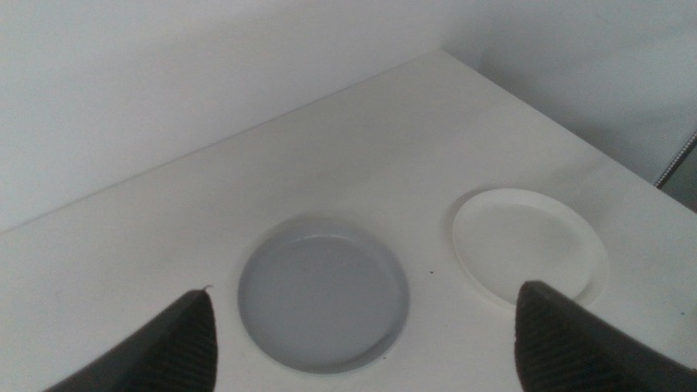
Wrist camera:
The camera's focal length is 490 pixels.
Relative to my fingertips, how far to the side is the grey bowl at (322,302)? Something like 3.2 cm left.
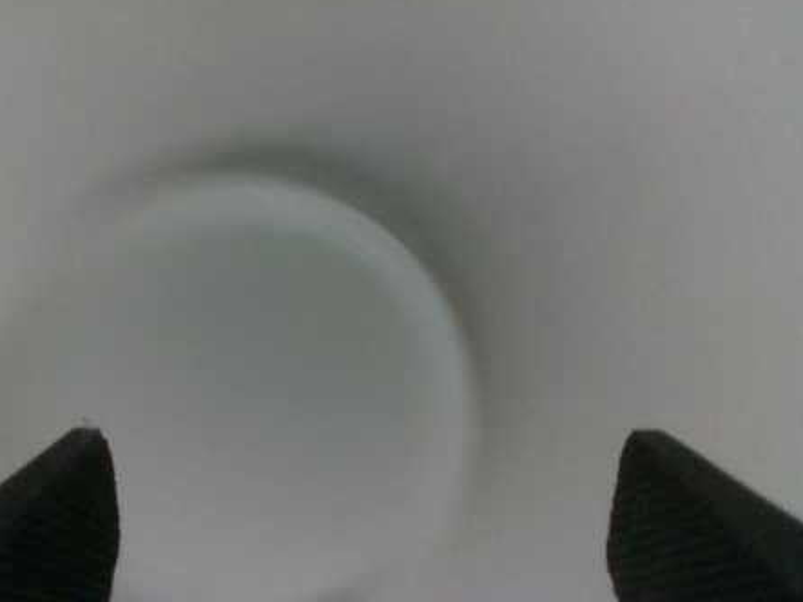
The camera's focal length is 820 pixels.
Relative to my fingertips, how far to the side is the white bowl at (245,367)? Something like 3.3 cm left.
